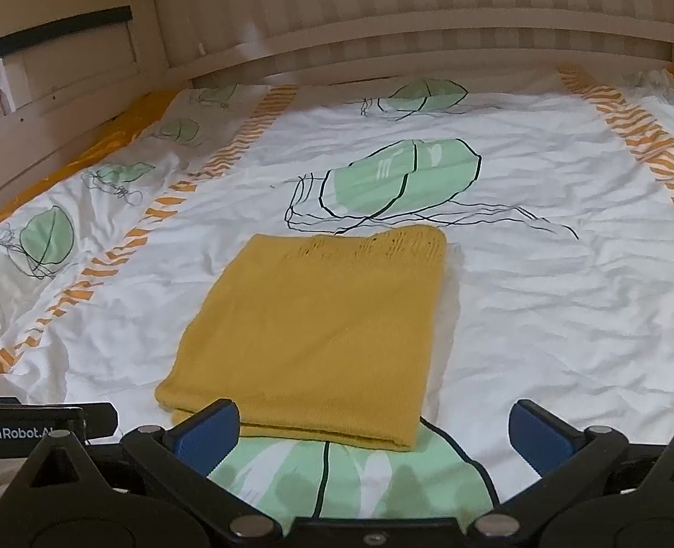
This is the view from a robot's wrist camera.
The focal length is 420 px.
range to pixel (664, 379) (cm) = 20
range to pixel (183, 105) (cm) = 110
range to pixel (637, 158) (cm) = 49
